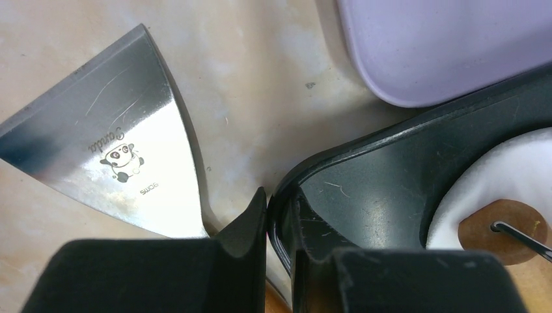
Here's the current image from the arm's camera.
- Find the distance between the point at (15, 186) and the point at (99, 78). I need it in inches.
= 2.8
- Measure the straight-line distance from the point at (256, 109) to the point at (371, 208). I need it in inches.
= 3.5
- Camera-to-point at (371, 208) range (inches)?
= 6.5
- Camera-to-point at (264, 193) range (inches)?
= 5.6
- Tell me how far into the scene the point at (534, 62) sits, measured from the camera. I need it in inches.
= 5.2
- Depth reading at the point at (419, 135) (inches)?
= 5.6
